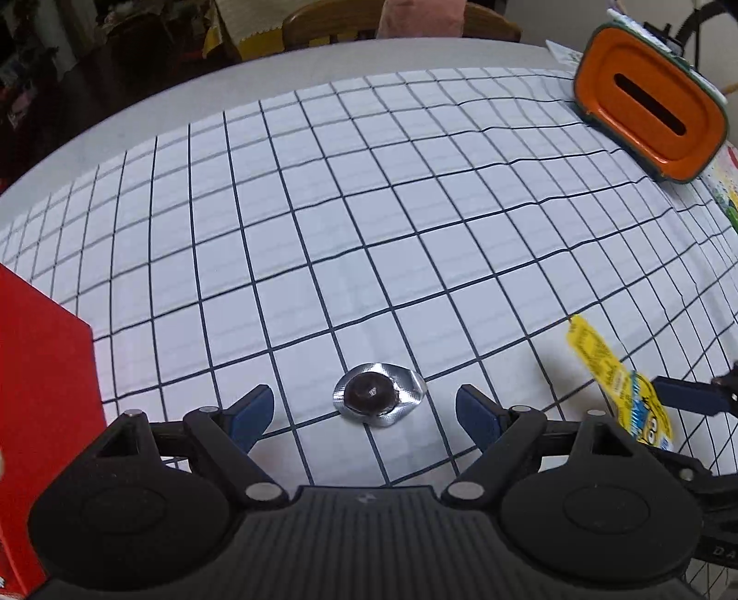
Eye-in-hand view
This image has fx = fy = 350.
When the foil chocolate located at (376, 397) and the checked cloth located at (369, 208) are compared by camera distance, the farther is the checked cloth.
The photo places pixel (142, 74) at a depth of 1662mm.
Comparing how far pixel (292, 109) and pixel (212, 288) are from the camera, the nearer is pixel (212, 288).
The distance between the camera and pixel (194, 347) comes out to 193mm.
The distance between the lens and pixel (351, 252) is 222mm.
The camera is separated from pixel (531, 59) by 376mm.
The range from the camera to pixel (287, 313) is 204mm.
